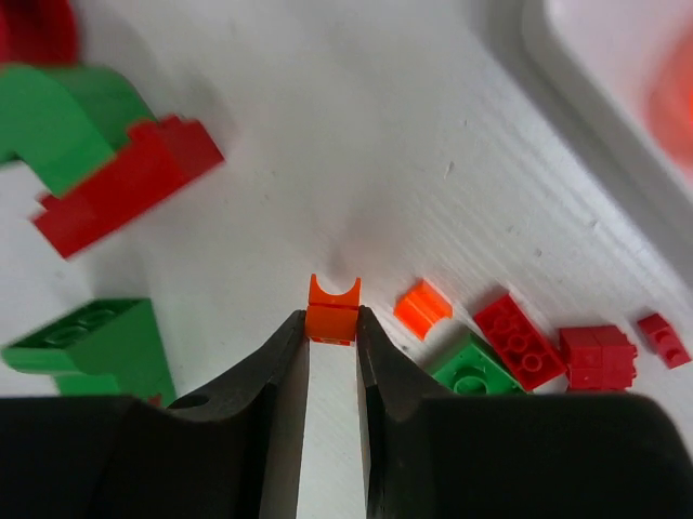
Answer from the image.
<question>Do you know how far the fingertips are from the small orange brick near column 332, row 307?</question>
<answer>1.3 cm</answer>
